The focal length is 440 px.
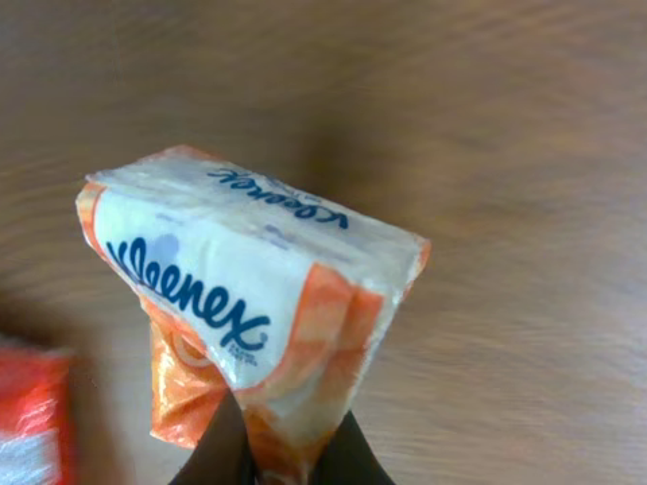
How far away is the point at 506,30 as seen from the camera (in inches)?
3.52

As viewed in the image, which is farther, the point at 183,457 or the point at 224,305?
the point at 183,457

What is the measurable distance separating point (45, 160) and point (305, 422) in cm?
13.8

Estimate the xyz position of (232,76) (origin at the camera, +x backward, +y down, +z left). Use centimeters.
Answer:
(-11.2, -4.3, 2.4)

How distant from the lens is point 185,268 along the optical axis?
0.068 m

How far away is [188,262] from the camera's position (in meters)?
0.068

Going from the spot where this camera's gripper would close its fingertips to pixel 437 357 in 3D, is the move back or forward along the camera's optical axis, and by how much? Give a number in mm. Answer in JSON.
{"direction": "forward", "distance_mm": 23}

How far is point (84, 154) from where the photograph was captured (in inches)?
5.48

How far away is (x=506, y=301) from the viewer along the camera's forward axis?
0.107 metres

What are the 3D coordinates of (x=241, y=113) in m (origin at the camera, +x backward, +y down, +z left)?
(-0.115, -0.034, 0.022)

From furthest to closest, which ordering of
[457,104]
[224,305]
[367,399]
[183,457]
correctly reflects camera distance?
[183,457]
[367,399]
[457,104]
[224,305]

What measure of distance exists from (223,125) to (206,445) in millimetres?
83

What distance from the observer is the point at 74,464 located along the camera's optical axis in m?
0.192

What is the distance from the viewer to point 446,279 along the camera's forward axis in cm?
11.0

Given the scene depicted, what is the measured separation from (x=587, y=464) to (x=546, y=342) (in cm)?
3.4

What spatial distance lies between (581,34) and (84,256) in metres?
0.160

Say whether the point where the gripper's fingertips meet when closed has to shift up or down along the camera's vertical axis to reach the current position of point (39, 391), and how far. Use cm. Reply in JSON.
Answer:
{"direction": "down", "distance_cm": 2.3}

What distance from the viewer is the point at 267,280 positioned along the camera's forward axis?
63 mm

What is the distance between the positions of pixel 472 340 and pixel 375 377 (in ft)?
0.098

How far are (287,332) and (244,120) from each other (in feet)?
0.233

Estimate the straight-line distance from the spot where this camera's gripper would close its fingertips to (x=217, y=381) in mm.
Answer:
15

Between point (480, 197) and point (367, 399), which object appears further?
point (367, 399)

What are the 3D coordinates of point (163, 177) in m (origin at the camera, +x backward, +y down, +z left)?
(-0.083, -0.013, 0.031)

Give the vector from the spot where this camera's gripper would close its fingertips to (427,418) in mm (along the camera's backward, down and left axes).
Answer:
(-30, 14, -38)

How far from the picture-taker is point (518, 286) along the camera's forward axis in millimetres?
105

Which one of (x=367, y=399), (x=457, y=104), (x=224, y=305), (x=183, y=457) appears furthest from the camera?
(x=183, y=457)

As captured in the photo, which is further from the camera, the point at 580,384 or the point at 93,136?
the point at 93,136
